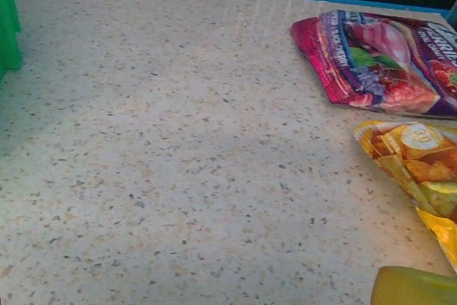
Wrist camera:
pointing at the purple snack bag at (394,57): required horizontal and vertical move
Answer in centimeters. Round it. Use signs: + is right and down.
[16, -1]
Do you know how far the fingertips are from the yellow snack bag at (428,174) (centimeters)? Round it.
17
What's the approach distance from the fingertips to the purple snack bag at (394,57) (centimeters)? Round it.
21
